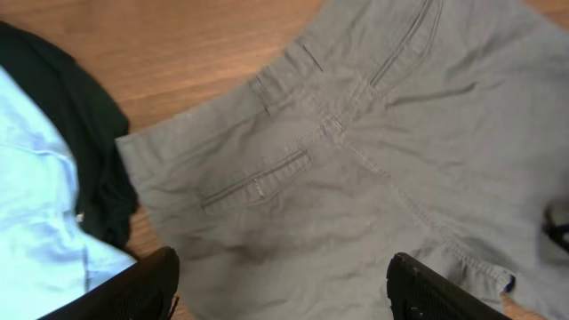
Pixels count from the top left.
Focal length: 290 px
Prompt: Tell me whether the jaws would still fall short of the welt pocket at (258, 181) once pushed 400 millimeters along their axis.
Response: no

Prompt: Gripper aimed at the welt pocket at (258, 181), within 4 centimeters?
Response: no

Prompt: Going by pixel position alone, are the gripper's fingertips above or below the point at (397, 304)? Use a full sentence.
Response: In the image, the gripper's fingertips are above the point at (397, 304).

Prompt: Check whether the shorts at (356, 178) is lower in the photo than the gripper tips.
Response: No.

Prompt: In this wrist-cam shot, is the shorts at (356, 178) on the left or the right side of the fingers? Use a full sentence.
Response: Measured against the claw, the shorts at (356, 178) lies right.

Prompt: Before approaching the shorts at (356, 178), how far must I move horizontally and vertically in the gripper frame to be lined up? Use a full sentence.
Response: In the tool frame, pointing the fingers straight at the shorts at (356, 178) calls for a shift of 0.084 meters right and 0.095 meters down.

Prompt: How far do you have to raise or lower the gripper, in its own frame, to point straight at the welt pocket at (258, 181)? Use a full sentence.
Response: The TCP, moving up or down in the gripper's frame to center on the welt pocket at (258, 181), needs to go 0.094 meters down.

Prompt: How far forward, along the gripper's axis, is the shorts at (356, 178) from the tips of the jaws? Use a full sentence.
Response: Moving straight along its axis, the tool tip reaches the level of the shorts at (356, 178) after 0.224 meters.

